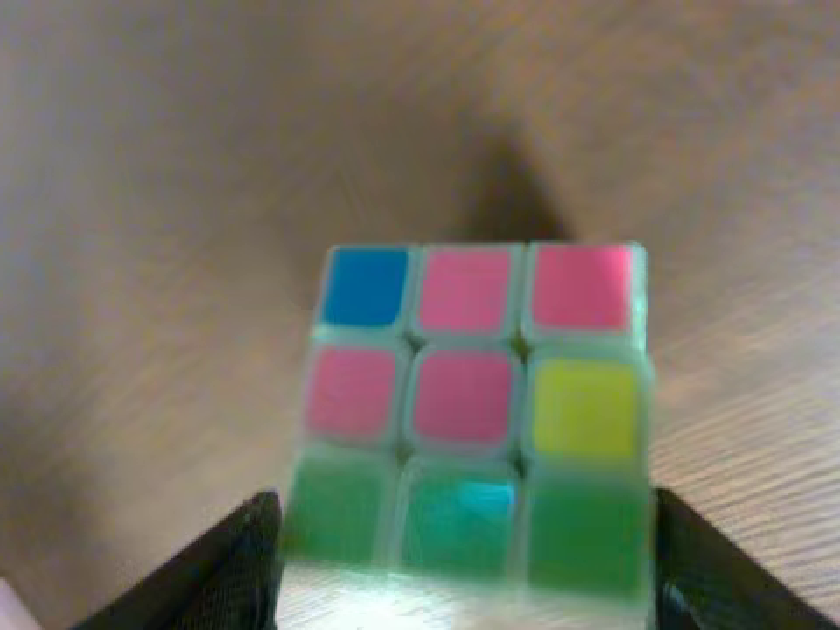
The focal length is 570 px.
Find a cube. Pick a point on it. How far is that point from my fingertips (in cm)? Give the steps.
Where the fingertips would meet: pixel (445, 521), depth ≈ 9.5 cm
Cube: pixel (469, 282), depth ≈ 9.1 cm
Forward = object depth - fingertip depth = 9.1 - 9.5 = -0.4 cm
Right of the fingertips ≈ 0.4 cm
Down from the fingertips ≈ -4.0 cm
Straight-line distance = √(forward² + right² + down²) = √((-0.4)² + 0.4² + (-4.0)²) = 4.0 cm
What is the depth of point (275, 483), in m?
0.20
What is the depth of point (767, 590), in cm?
6.2
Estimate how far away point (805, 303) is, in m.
0.12
